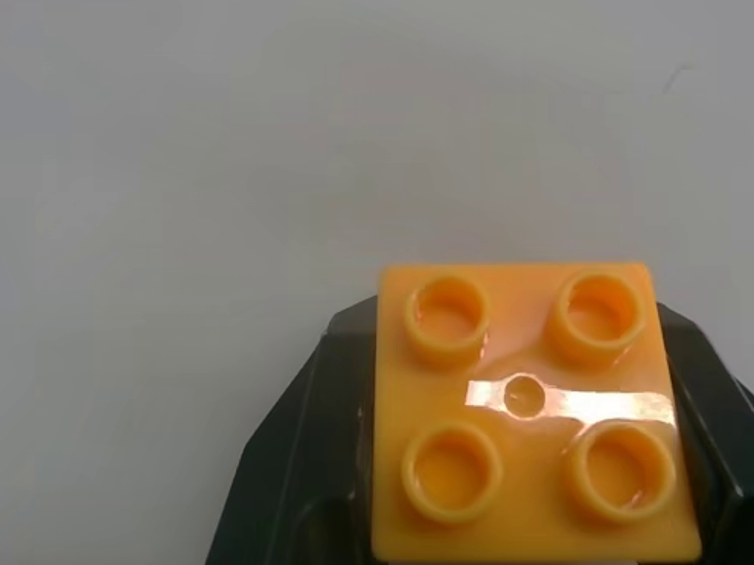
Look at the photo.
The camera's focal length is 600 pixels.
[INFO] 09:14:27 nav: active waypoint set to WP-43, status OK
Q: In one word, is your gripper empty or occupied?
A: Occupied
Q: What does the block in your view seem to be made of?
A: It seems to be made of shiny plastic.
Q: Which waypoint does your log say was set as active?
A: WP-43
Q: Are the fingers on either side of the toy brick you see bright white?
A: No, they're black.
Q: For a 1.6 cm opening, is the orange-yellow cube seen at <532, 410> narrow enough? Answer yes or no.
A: no
